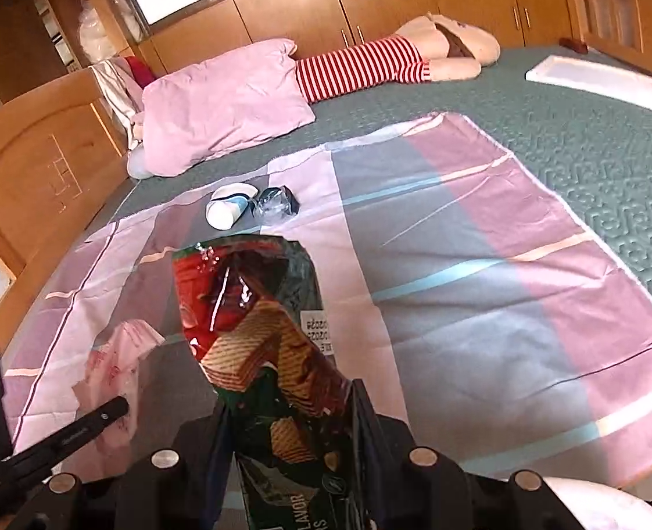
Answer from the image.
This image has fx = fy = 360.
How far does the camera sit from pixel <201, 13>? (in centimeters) 113.1
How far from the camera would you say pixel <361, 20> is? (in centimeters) 118.4
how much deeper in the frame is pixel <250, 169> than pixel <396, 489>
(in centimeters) 71.1
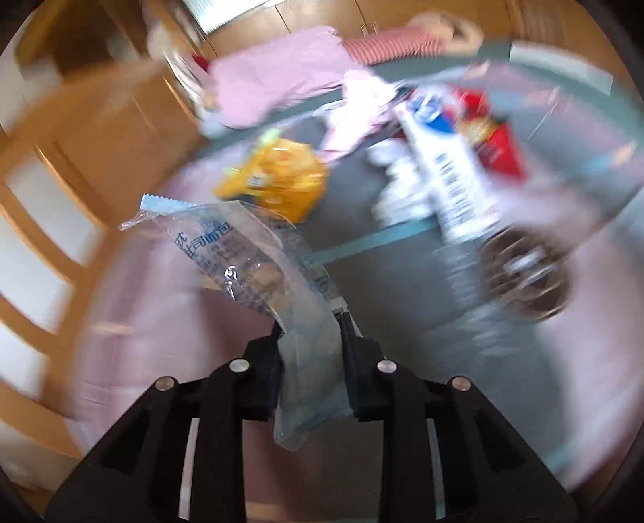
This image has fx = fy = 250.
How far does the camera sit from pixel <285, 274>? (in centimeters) 10.0
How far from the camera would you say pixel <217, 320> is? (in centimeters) 21.0
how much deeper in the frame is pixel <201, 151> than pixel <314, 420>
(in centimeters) 67.7
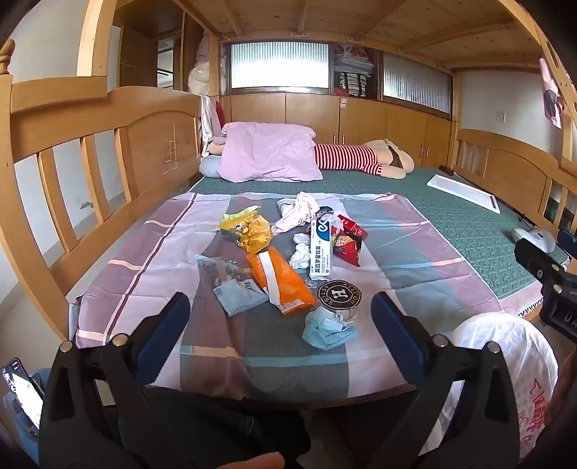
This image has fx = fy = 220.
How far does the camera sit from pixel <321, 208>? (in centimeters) 60.5
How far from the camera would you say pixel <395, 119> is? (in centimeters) 137.5
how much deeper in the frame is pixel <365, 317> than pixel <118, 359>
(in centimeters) 29.1
